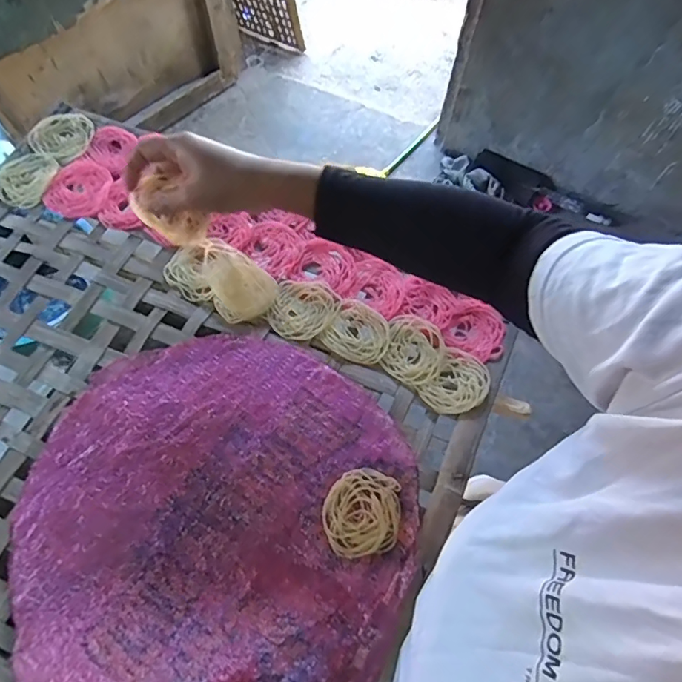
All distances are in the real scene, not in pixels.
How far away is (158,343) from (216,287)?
0.271ft

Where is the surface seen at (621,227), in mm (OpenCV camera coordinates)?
(968, -390, 1641)

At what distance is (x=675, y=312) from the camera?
222 millimetres

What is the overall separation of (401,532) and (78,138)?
1.929 ft

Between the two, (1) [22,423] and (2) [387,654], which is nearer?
(2) [387,654]

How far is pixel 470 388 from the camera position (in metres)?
0.470

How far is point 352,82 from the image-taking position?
6.174ft

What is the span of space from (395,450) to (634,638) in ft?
0.858

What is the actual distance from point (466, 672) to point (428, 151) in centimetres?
171.4

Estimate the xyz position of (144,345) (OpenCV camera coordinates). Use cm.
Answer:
(-20.3, 0.4, 49.1)

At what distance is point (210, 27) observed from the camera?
5.310ft

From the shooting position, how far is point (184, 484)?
0.431 m

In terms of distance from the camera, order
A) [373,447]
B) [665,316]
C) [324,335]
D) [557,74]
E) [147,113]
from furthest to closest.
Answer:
[147,113] > [557,74] > [324,335] > [373,447] > [665,316]

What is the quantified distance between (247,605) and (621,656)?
0.280 m

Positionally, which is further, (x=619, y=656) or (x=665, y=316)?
(x=665, y=316)

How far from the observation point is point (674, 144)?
1378mm

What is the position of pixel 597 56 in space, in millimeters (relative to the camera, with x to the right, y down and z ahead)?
(698, -772, 1293)

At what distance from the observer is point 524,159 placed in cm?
160.2

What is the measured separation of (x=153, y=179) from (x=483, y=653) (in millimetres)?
425

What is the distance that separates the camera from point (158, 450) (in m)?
0.444

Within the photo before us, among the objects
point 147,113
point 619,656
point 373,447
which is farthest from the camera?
point 147,113

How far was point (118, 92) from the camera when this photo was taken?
1.582m

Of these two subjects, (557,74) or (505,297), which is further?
(557,74)
